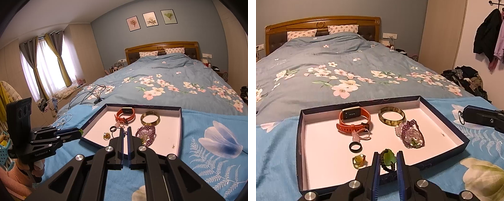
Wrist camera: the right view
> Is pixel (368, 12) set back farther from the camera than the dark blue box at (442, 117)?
yep
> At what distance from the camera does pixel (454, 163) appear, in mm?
approx. 225 mm
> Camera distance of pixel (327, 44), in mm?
approx. 1589 mm
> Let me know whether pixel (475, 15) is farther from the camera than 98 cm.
yep
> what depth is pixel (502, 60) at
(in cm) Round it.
approx. 114 cm
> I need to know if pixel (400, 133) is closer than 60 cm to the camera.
yep
